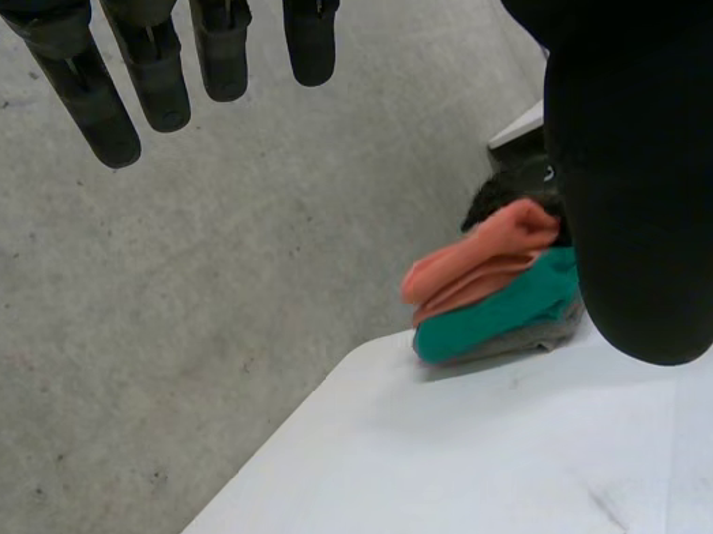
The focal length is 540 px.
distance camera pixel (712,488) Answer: 33.8 centimeters
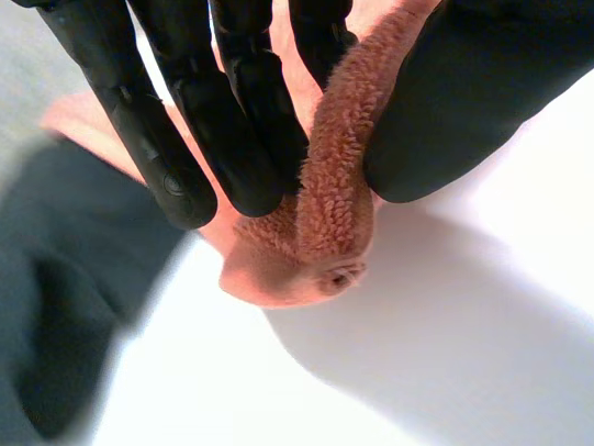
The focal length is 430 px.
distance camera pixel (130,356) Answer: 24.4 centimeters
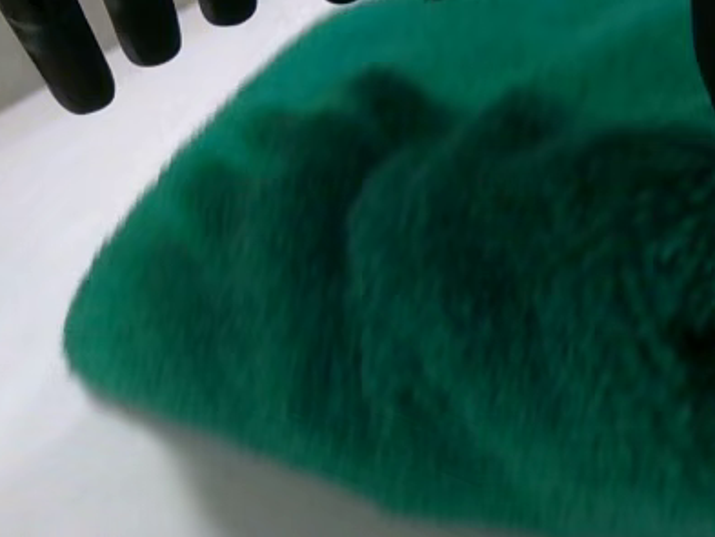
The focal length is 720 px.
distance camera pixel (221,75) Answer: 43.7 centimeters
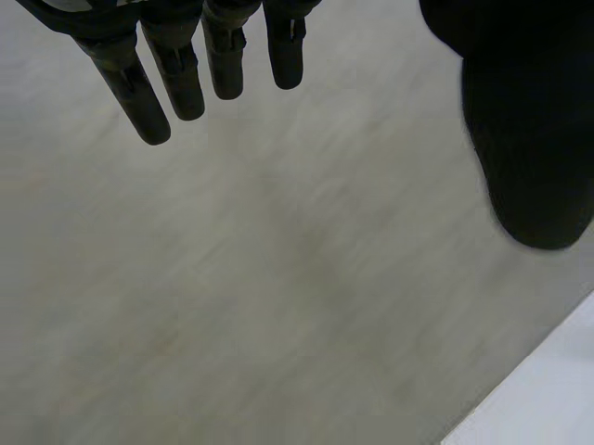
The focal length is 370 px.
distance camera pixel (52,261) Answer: 55.6 centimeters
